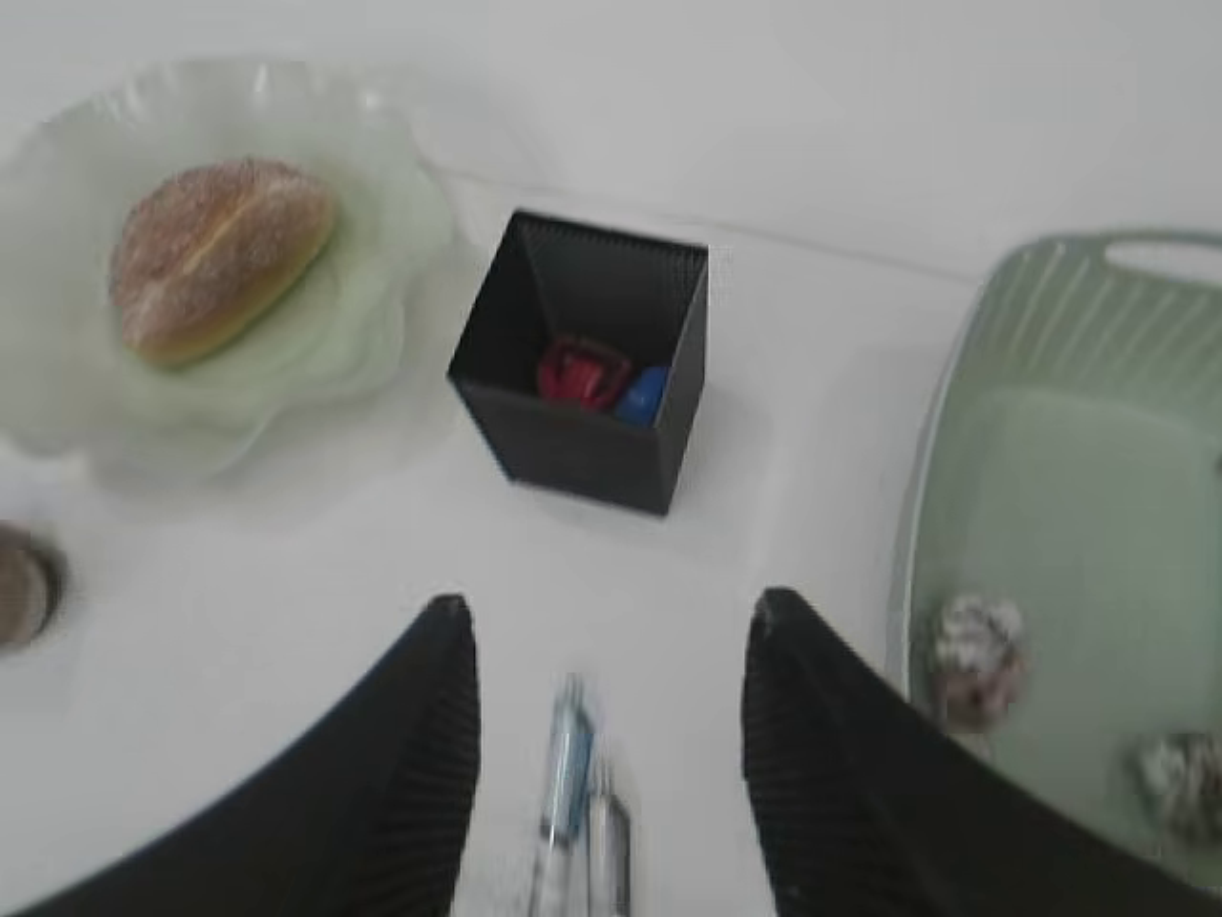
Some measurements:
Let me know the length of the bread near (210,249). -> About 10.5 centimeters, I think.
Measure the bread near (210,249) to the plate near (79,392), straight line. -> roughly 9.0 centimeters
